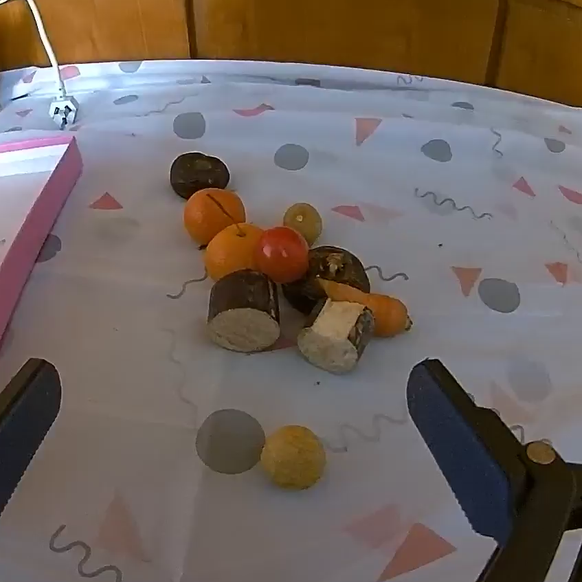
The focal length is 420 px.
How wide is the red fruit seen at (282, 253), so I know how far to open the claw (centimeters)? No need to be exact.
Maybe 3 centimeters.
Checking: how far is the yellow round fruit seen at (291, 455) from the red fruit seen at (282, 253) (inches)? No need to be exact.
Estimated: 4 inches.
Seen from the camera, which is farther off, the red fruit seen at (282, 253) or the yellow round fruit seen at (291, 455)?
Farther: the red fruit
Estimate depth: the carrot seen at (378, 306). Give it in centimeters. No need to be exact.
It's roughly 20 centimeters from the lens.
